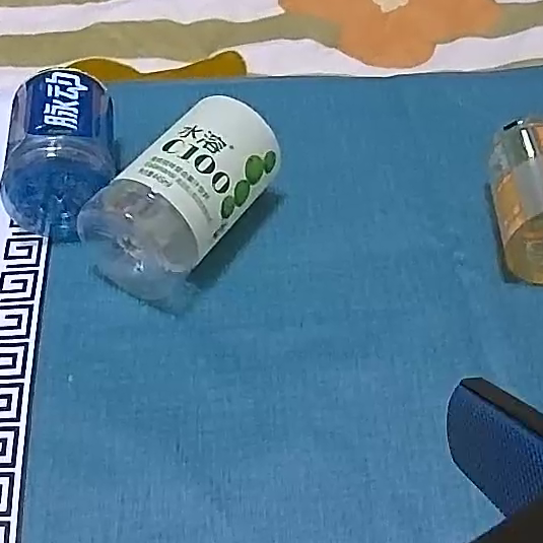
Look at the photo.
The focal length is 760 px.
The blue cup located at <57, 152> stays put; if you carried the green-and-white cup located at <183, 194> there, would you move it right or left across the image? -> left
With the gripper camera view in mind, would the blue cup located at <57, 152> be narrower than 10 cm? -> Yes
